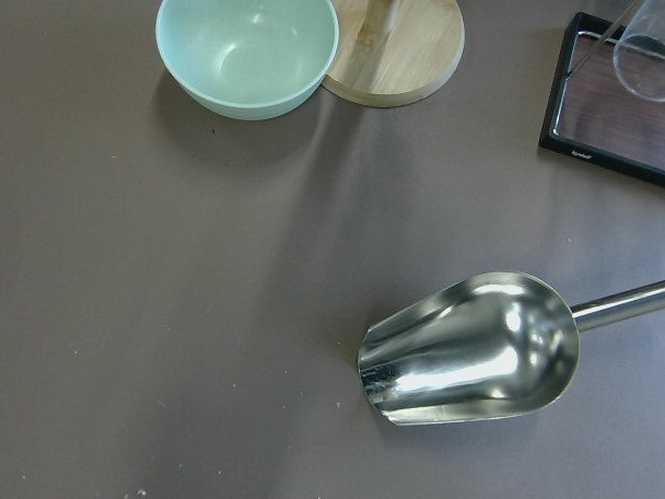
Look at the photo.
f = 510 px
Question: the depth at the surface at x=370, y=255? I need it in centimetres.
Answer: The camera is 39.3 centimeters from the surface at x=370, y=255.

Question: Find the distance between the surface at x=531, y=208 and the camera. I need it in centimetres.
Answer: Maybe 41.3 centimeters.

Question: Which is the far one, the surface at x=456, y=70 or the surface at x=476, y=441?
Answer: The surface at x=456, y=70 is the farther one.

Question: How much distance lies between the surface at x=501, y=235 and the surface at x=531, y=208, point to point? I need it in centimetres.
Answer: About 3.6 centimeters, straight-line.

Question: Can you see whether the surface at x=501, y=235 or the surface at x=32, y=407 is farther from the camera?
Answer: The surface at x=501, y=235, it's more distant.

Question: what depth is the surface at x=331, y=305 at
I need it in centimetres.
Answer: Depth: 38.0 centimeters.

